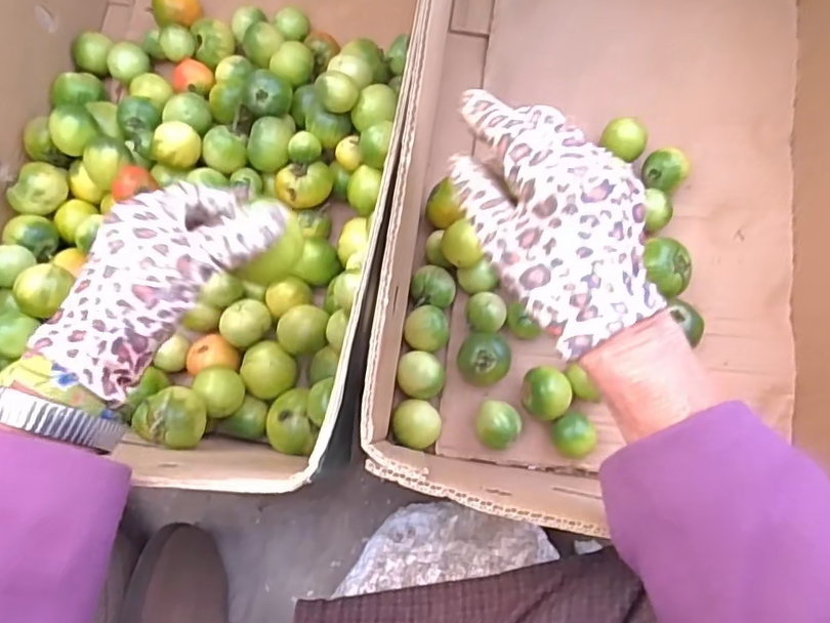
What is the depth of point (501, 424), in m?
0.475
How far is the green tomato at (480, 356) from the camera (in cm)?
49.8
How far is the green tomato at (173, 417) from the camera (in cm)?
43.5
